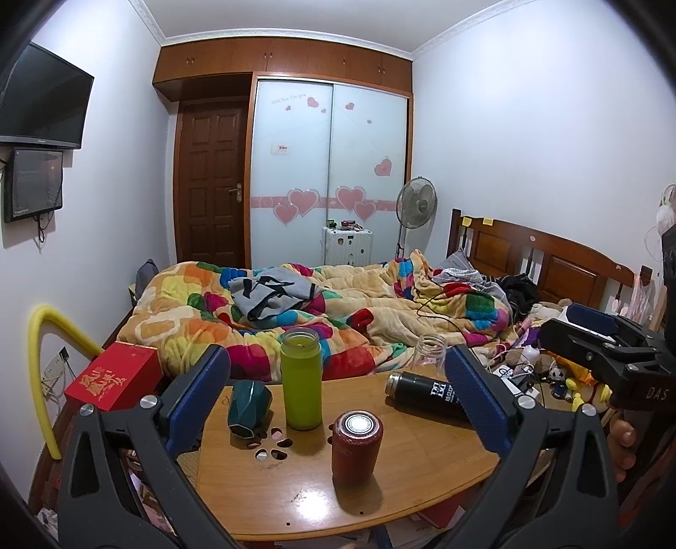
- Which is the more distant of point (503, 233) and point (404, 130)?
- Point (404, 130)
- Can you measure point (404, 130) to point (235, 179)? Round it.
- 1.9m
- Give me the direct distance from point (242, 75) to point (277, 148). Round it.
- 0.8m
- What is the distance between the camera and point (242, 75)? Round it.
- 1.7m
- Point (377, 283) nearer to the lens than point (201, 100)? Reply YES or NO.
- YES
